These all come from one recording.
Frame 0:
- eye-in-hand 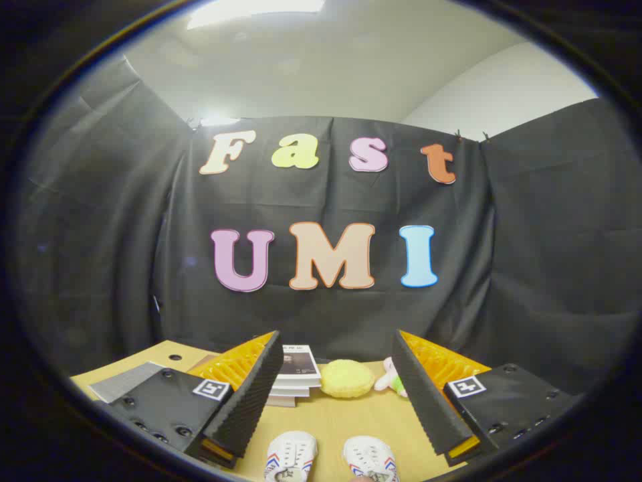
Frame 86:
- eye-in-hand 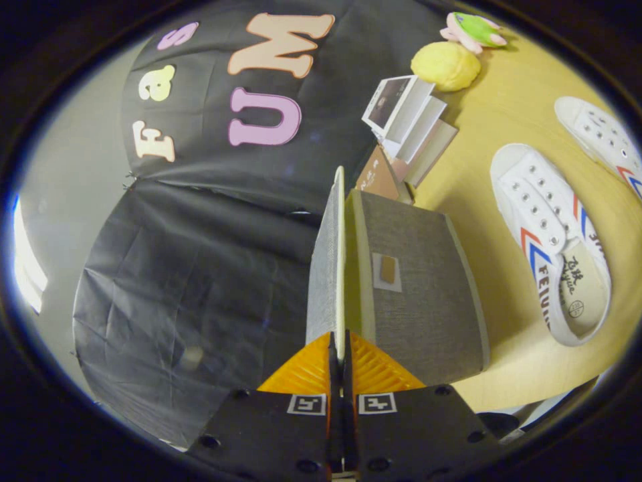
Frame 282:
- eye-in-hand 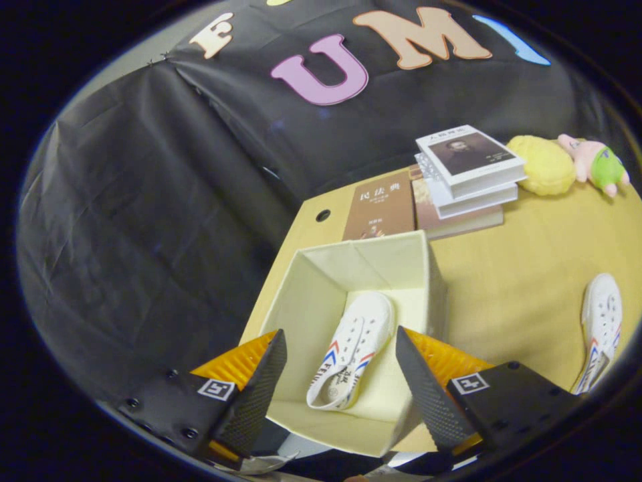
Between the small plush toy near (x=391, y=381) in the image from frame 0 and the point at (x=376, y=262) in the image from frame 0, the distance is 0.610 metres.
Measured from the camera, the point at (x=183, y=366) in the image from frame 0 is 0.569 metres away.
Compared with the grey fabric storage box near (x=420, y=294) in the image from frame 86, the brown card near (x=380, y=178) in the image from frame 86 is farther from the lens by 0.316 metres.
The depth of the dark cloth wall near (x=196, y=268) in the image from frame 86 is 0.929 metres.
